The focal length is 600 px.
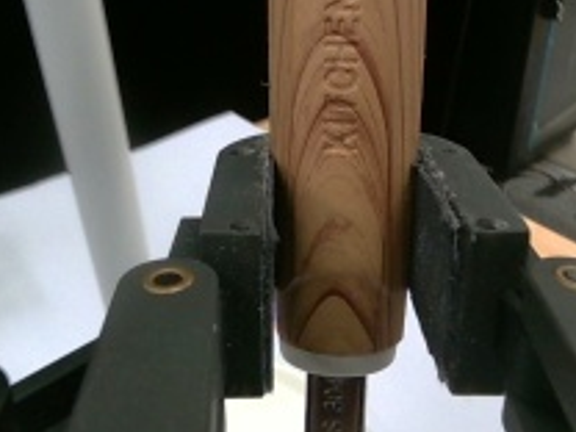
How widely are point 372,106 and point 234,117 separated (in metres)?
0.612

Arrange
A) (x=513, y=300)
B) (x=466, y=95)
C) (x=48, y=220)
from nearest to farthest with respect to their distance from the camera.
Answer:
(x=513, y=300), (x=48, y=220), (x=466, y=95)

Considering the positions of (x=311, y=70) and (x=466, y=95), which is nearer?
(x=311, y=70)

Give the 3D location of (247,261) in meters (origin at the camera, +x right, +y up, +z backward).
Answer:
(-0.005, -0.006, -0.077)

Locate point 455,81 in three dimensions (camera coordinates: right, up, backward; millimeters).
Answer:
(443, 356, -1557)

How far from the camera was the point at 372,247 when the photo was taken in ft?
0.303

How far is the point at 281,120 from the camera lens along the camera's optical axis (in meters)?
0.092

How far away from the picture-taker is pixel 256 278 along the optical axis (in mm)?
78

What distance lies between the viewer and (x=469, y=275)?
0.076m

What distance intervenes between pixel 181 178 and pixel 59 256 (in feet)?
0.451

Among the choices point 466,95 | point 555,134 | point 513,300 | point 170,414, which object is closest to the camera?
point 170,414

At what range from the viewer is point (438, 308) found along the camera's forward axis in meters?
0.084

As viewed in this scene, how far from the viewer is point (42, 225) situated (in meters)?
0.545

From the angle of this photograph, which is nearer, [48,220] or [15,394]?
[15,394]

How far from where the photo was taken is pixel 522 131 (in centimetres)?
163.6

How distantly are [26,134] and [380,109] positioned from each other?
3.905ft

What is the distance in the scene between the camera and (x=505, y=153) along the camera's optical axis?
5.409ft

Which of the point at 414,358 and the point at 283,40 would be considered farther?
the point at 414,358

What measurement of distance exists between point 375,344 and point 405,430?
28.1 cm

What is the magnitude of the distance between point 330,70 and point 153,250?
435mm

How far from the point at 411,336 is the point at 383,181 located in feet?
1.107

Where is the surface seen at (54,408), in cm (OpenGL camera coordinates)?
(-2.6, -2.2, -7.0)

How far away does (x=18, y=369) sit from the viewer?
0.406 m
